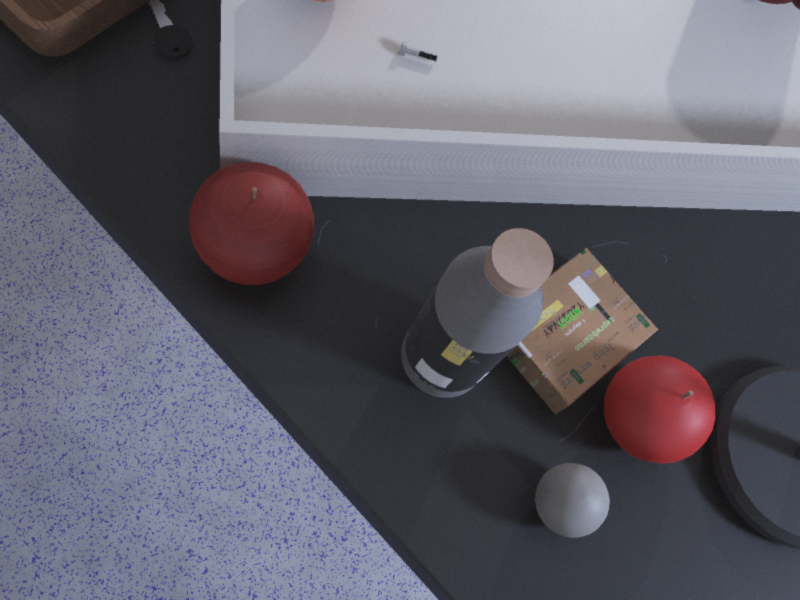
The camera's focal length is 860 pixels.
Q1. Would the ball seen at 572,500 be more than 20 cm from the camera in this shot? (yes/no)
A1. yes

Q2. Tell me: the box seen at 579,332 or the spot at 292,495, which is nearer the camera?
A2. box seen at 579,332

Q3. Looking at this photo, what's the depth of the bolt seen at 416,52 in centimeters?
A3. 61.0

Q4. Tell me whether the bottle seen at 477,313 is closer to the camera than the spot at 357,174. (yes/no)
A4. yes

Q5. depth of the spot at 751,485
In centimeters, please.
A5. 53.3

